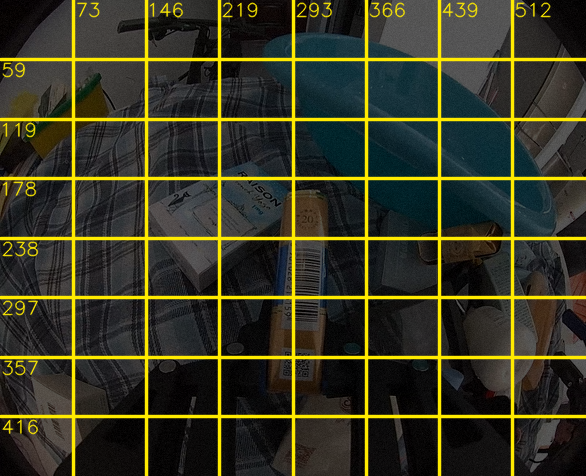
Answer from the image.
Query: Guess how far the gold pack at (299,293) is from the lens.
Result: From the lens, the gold pack at (299,293) is about 8.1 centimetres away.
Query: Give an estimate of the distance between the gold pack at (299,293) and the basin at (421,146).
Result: Straight-line distance, the gold pack at (299,293) to the basin at (421,146): 8.1 centimetres.
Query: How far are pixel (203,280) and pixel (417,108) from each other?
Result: Taking depth into account, pixel (203,280) and pixel (417,108) are 36.2 centimetres apart.
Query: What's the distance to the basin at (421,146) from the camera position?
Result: Along the camera's viewing axis, the basin at (421,146) is 7.9 centimetres out.
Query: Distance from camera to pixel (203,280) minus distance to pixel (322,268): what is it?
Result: How much farther pixel (203,280) is than pixel (322,268) from the camera: 2.5 centimetres.
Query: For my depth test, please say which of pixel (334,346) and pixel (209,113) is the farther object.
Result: Between pixel (209,113) and pixel (334,346), the one that lies farther from the camera is pixel (209,113).
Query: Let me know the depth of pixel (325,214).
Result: The estimated depth of pixel (325,214) from the camera is 9.5 centimetres.
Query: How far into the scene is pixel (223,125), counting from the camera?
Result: The depth of pixel (223,125) is 18.9 centimetres.
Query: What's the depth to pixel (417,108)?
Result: Pixel (417,108) has a depth from the camera of 25.7 centimetres.
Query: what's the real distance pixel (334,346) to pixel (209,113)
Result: As the crow flies, pixel (334,346) to pixel (209,113) is 24.4 centimetres.
